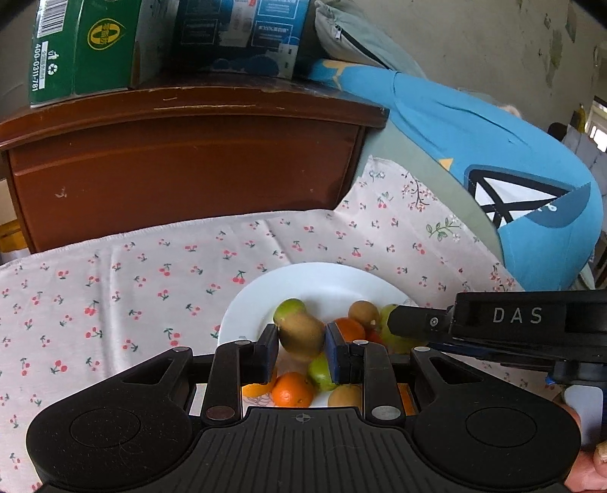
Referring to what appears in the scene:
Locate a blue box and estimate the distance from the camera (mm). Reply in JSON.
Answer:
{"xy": [238, 30], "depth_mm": 354}

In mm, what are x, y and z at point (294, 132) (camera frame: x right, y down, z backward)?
(-12, -152, -308)

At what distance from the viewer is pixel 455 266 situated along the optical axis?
28.5 cm

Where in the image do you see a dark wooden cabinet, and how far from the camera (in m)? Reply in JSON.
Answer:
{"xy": [182, 159], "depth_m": 0.266}

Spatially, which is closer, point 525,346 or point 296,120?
point 525,346

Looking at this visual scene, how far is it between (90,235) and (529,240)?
467mm

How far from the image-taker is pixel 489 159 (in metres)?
0.23

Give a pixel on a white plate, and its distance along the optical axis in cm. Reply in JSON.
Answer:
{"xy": [323, 274], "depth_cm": 29.3}

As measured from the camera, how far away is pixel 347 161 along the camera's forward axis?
37.6 cm

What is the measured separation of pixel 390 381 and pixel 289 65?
0.50 m

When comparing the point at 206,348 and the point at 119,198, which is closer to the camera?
the point at 206,348

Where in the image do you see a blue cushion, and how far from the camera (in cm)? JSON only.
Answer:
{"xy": [493, 182], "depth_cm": 23.1}

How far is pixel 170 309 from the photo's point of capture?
231 millimetres

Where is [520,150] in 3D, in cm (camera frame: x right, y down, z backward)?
(20.8, -10.8, -19.8)

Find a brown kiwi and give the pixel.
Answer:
[301, 335]

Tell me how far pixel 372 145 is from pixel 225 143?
0.683 feet

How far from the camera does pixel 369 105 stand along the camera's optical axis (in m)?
0.31

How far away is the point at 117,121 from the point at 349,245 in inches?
11.96

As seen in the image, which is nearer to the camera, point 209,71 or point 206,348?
point 206,348

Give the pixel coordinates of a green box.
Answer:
[83, 49]

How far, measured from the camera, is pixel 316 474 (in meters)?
0.04

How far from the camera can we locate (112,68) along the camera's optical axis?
0.16m

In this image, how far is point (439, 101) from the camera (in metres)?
0.26
